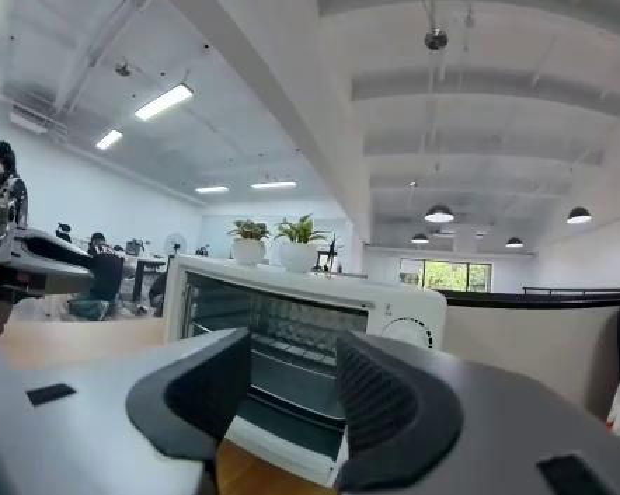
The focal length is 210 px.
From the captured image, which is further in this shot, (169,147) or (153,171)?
(153,171)

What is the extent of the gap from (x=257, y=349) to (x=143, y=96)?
4.49 meters

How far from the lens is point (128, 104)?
8.660ft

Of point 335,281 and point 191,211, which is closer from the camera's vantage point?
point 335,281

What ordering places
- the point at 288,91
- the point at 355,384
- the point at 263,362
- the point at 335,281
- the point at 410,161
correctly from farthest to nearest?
the point at 410,161, the point at 288,91, the point at 263,362, the point at 335,281, the point at 355,384

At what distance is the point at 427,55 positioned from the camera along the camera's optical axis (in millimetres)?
1867

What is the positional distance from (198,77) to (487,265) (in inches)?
292.42

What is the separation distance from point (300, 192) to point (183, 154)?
329.5 cm

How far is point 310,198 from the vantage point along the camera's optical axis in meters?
5.52

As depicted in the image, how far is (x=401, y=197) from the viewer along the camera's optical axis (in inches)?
206.11

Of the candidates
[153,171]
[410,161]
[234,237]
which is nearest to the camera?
[234,237]

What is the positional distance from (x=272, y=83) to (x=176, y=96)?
170.6 centimetres

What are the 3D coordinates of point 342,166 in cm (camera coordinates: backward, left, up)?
(-268.0, -44.8, 107.3)

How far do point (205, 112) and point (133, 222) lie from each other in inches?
148.82

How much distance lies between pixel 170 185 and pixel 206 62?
180.05 inches

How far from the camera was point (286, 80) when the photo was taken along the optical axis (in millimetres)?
1187

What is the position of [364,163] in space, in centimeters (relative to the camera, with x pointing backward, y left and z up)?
(-423.4, -116.3, 176.4)

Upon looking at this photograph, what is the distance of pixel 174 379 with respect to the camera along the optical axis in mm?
50

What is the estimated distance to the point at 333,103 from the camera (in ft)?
7.12

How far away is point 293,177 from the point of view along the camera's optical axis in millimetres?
5296

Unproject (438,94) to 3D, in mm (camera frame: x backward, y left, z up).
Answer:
(-2341, -1866, 2108)

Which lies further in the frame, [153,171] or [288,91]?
[153,171]

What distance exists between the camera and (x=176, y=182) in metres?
5.69
